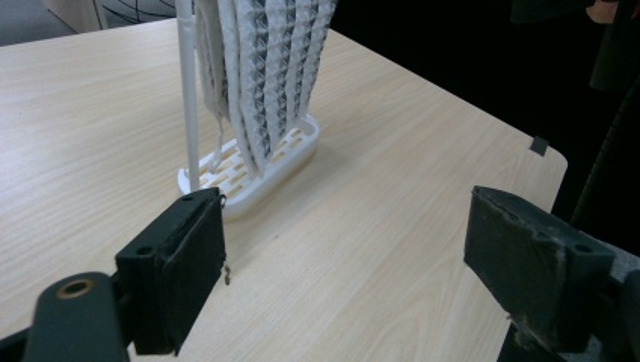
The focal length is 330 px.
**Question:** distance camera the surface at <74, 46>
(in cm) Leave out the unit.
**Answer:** 42

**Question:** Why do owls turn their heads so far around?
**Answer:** Owls turn their heads because their eyes can barely move in their sockets.

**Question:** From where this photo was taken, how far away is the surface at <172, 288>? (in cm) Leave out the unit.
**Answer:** 7

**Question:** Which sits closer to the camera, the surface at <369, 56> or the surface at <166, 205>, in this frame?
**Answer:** surface at <166, 205>

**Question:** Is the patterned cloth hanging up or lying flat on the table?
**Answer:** Hanging up

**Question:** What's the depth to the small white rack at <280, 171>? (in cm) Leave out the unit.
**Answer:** 31

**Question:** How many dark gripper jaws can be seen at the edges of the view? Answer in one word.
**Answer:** Two

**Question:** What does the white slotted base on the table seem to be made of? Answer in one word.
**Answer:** Plastic

